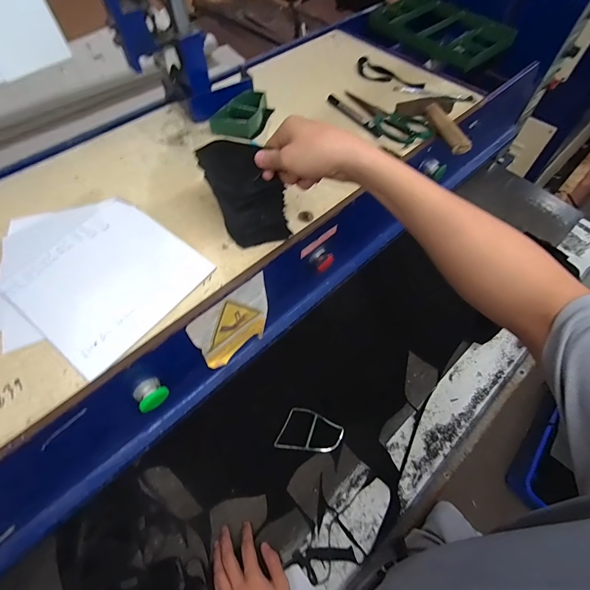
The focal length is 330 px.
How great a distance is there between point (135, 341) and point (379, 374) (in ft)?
1.68

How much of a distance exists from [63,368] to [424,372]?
618 mm

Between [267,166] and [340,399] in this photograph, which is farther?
[340,399]

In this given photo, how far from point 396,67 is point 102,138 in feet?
2.02

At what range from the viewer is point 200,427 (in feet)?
2.00

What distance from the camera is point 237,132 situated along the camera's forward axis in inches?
23.34

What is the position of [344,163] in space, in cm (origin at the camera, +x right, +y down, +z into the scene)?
(5.1, -13.4, 33.6)

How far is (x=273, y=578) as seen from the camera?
480mm

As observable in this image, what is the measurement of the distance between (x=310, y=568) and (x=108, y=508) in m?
0.35

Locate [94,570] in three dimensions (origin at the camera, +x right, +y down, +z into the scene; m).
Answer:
(-0.308, 0.425, 0.505)

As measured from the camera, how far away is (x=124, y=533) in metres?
0.53

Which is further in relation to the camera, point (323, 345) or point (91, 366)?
point (323, 345)

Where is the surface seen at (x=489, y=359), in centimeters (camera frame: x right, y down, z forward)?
(42.7, 14.0, 72.0)

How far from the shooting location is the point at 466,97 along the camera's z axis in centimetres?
65.9

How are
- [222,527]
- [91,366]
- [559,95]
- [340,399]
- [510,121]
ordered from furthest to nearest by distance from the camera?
1. [559,95]
2. [510,121]
3. [340,399]
4. [222,527]
5. [91,366]

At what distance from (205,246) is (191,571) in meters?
0.50

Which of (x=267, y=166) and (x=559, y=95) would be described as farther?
(x=559, y=95)

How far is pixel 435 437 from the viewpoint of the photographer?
64.2cm

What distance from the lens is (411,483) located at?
23.70 inches

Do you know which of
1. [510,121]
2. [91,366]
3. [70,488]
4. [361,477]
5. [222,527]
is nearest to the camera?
[91,366]

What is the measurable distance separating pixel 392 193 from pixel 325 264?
8.61 inches

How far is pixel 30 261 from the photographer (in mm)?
440

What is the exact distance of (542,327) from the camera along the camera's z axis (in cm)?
31.6
